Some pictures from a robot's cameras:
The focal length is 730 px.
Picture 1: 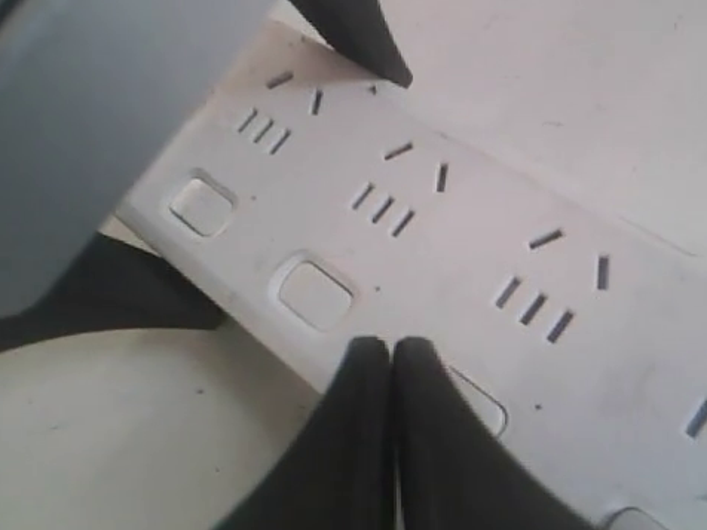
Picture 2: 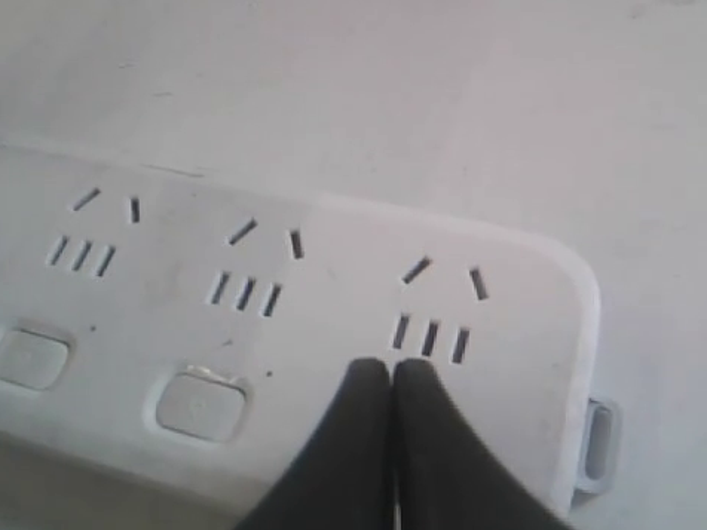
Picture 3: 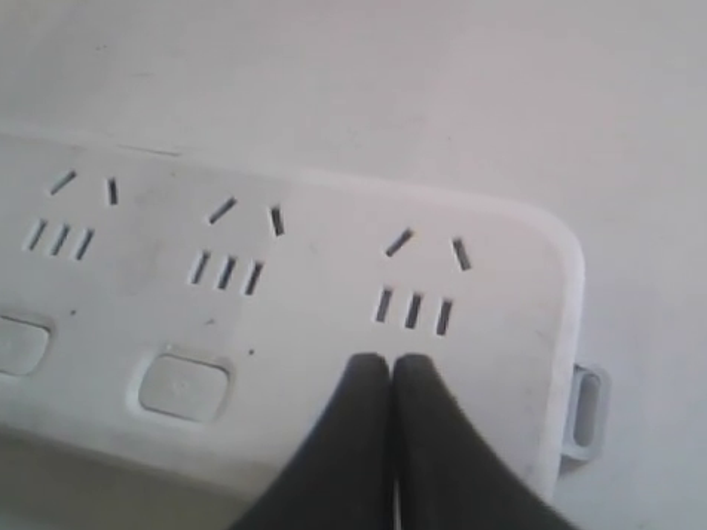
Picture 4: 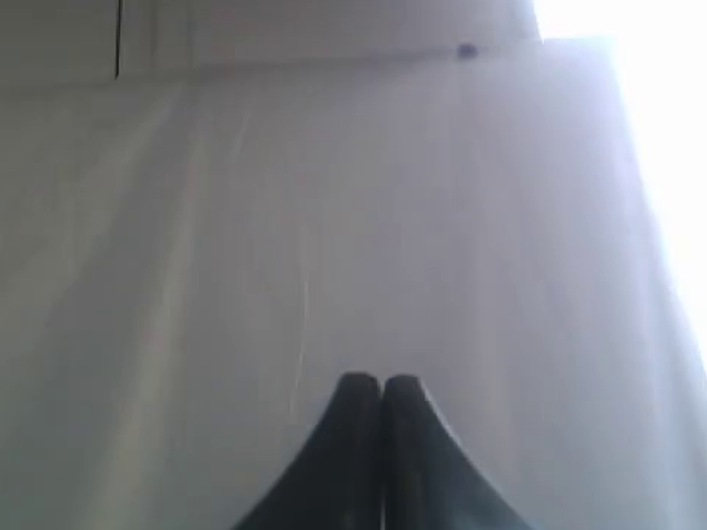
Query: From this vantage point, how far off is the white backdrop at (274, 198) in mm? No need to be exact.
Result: 707 mm
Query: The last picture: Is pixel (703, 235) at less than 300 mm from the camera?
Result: nope
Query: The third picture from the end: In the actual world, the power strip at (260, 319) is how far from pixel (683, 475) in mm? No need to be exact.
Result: 95 mm
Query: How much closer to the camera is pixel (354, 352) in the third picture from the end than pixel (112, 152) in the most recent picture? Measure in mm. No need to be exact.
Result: 580 mm
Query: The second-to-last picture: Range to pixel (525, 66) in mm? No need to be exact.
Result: 205 mm
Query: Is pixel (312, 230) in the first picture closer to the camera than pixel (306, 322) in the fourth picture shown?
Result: yep
